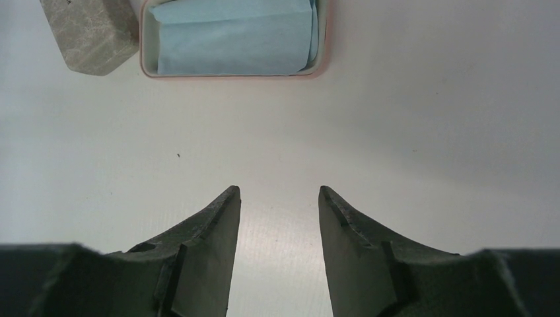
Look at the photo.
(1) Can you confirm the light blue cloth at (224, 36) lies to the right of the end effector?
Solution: No.
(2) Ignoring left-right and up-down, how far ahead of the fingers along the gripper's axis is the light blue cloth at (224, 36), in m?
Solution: 0.137
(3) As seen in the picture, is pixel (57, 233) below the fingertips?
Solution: Yes.
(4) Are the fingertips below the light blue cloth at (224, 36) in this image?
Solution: Yes.
